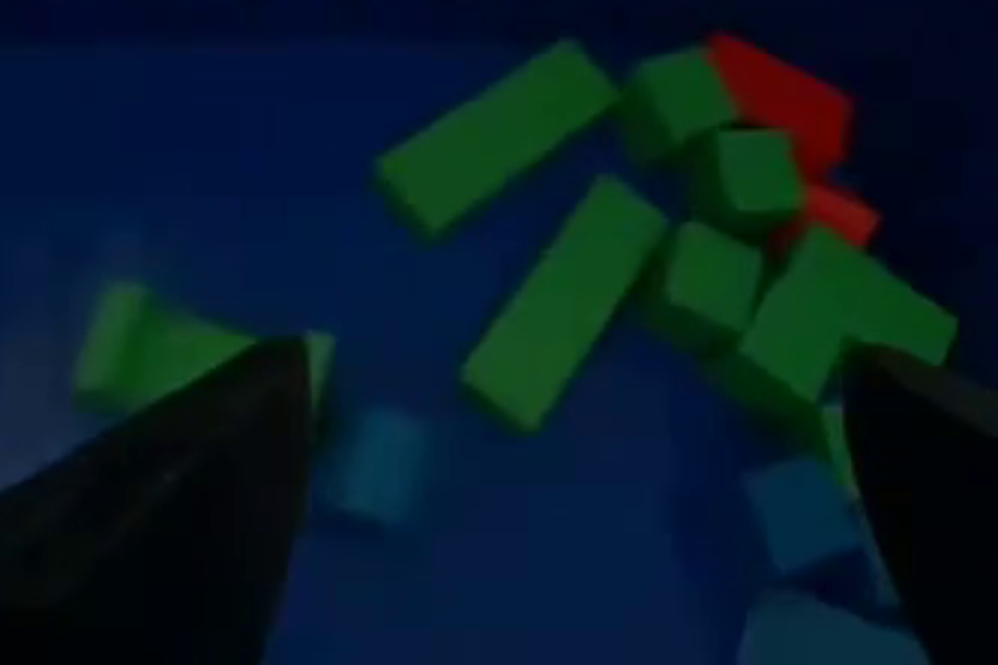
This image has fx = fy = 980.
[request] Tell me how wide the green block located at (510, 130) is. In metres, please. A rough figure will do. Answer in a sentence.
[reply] It measures about 0.03 metres.
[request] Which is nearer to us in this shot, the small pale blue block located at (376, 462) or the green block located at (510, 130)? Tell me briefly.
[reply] Going with the small pale blue block.
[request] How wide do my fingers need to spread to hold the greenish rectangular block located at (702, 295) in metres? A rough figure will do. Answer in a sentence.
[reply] It's about 0.03 metres across.
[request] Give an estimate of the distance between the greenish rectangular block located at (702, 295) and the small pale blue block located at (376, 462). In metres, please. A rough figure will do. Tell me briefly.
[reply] Straight line: 0.11 metres.
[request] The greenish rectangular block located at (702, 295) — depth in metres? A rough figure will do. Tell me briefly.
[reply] Roughly 0.30 metres.
